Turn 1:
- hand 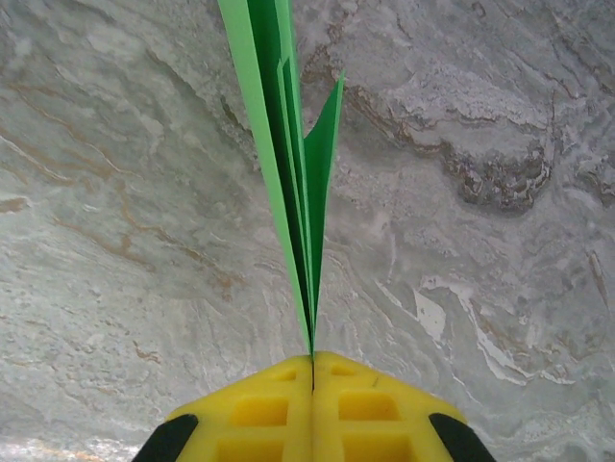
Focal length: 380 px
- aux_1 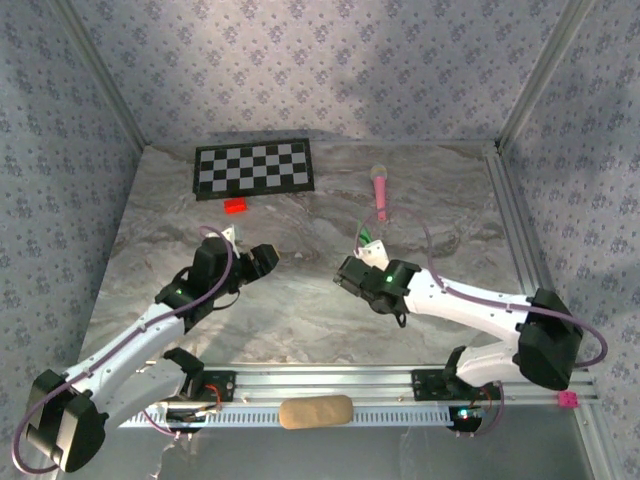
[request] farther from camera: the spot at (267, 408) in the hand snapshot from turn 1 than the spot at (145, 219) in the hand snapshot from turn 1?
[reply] No
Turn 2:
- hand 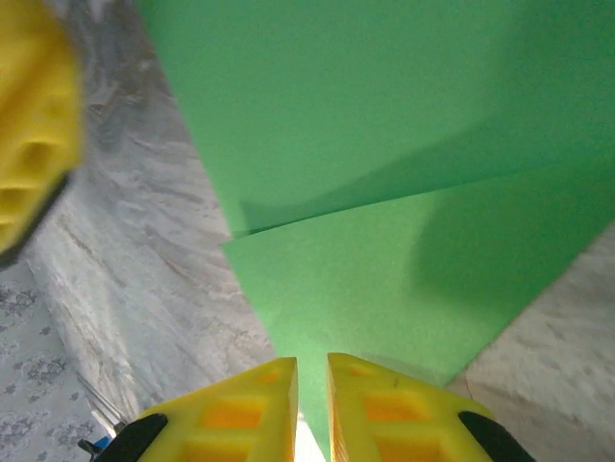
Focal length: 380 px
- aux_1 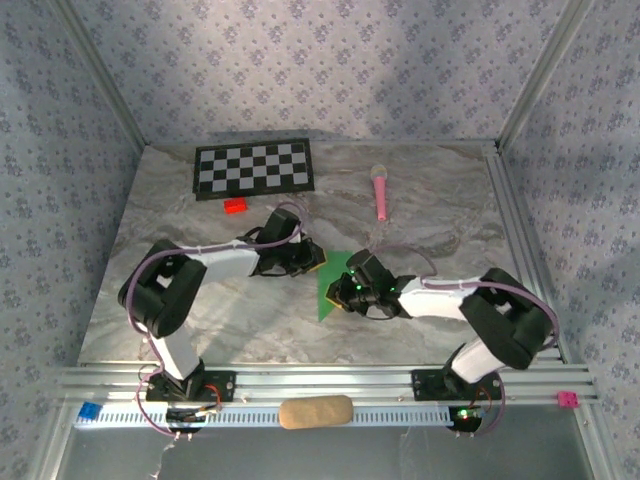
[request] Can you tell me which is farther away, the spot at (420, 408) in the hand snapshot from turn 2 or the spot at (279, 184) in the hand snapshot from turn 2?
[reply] spot at (279, 184) in the hand snapshot from turn 2
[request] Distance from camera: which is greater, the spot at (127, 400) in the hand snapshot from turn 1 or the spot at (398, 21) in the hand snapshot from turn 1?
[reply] spot at (398, 21) in the hand snapshot from turn 1
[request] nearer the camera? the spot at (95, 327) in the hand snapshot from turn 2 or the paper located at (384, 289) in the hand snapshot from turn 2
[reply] paper located at (384, 289) in the hand snapshot from turn 2
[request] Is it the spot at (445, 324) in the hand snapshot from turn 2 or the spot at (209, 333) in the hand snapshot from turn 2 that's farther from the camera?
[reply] spot at (209, 333) in the hand snapshot from turn 2
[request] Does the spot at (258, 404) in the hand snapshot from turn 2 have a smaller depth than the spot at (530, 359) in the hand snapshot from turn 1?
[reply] Yes
